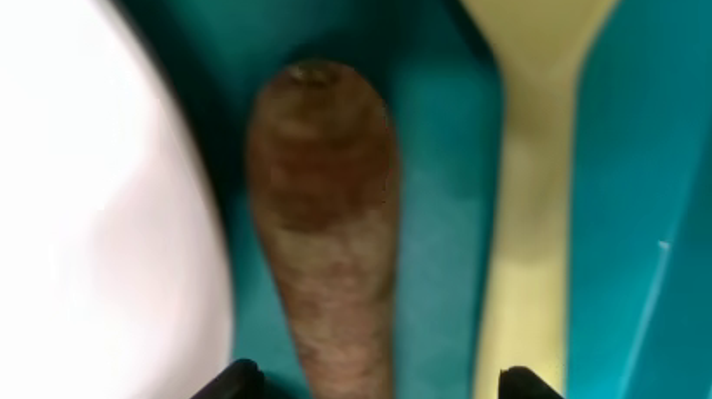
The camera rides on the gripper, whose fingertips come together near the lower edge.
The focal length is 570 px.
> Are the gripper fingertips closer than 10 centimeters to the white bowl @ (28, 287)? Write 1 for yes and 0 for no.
1
